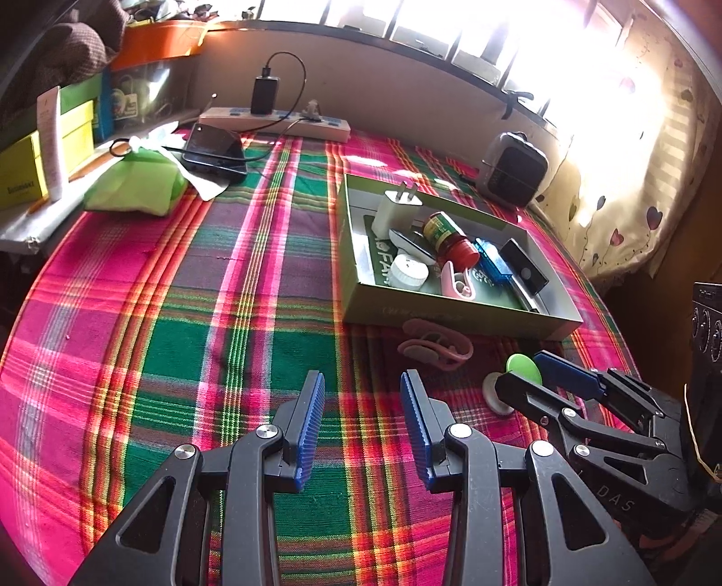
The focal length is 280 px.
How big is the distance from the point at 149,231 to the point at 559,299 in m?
0.40

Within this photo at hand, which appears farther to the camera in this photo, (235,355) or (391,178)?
(391,178)

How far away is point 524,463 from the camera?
0.06m

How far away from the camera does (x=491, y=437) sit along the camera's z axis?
15.1 cm

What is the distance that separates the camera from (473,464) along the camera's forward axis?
2.43 inches

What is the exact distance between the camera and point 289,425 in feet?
0.27

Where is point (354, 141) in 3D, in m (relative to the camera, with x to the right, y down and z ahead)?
(-0.010, -0.290, 0.428)

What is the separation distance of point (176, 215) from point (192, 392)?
16.2 centimetres

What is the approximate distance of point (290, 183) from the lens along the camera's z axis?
0.856ft

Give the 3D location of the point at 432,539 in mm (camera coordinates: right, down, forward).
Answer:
(37, 121, 103)

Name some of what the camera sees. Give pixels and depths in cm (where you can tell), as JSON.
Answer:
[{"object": "green-topped white button", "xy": [519, 366]}, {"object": "phone", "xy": [215, 149]}, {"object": "green box", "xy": [451, 318], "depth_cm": 17.9}]

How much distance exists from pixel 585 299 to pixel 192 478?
49.5 centimetres

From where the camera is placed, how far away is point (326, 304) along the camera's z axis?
181 millimetres

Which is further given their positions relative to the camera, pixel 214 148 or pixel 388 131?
pixel 388 131

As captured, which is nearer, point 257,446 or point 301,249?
point 257,446

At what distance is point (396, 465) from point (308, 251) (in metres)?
0.16

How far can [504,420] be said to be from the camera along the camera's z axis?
162mm

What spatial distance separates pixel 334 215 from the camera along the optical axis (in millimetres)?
249
